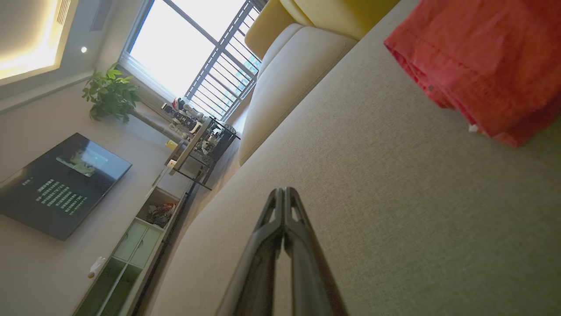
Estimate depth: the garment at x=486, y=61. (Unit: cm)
12.6 centimeters

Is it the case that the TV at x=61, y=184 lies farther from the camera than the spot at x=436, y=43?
yes

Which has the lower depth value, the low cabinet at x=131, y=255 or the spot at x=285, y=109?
the spot at x=285, y=109

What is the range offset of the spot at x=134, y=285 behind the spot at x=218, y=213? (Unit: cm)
144.3 centimeters

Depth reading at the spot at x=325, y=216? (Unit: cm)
21.6 centimeters

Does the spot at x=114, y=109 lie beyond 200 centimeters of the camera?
yes

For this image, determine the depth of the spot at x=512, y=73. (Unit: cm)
11.6 centimeters

